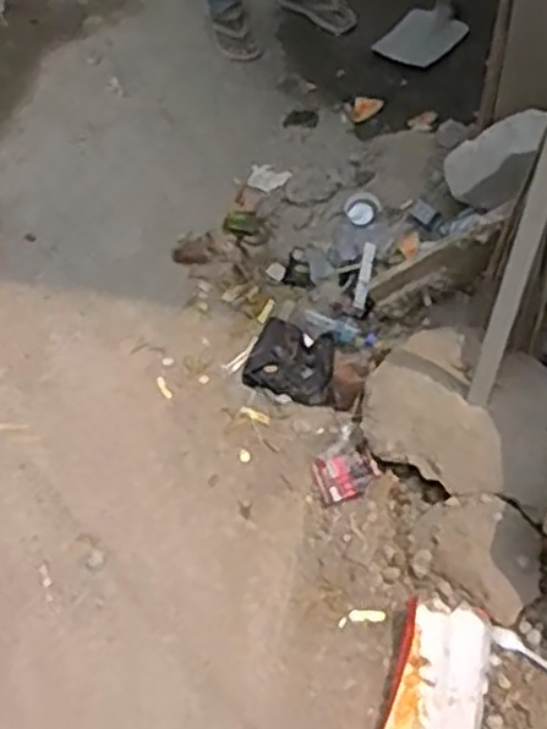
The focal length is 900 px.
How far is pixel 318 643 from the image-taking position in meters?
1.467

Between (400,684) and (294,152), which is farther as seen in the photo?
(294,152)

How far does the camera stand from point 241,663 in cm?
145.4

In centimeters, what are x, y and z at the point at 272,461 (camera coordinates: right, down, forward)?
(-0.1, 17.3, 161.5)

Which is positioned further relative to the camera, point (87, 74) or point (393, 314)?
point (87, 74)

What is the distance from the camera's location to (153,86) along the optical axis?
2.109m

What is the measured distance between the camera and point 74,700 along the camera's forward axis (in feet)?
4.664

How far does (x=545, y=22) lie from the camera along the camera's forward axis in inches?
58.49

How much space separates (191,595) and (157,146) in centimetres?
101.3

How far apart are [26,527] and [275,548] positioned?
42.9 centimetres

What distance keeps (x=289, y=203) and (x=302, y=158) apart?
12.2cm

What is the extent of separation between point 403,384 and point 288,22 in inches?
42.43

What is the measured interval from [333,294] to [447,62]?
2.299 feet

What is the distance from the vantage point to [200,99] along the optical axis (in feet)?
6.784

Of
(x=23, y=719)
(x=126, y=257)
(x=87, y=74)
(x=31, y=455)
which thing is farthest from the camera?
(x=87, y=74)

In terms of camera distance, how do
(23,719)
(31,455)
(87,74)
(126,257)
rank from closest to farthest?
(23,719) → (31,455) → (126,257) → (87,74)

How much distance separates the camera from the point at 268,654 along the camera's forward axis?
4.791 ft

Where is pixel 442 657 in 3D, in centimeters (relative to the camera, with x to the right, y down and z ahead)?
(26.9, 46.4, 143.3)

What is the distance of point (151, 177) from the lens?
1.971 meters

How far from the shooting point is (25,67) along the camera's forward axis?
7.171 ft

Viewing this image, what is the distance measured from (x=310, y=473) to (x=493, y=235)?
529mm

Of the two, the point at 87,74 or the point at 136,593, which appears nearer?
the point at 136,593

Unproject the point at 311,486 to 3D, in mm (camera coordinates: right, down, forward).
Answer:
(68, 214, 1588)
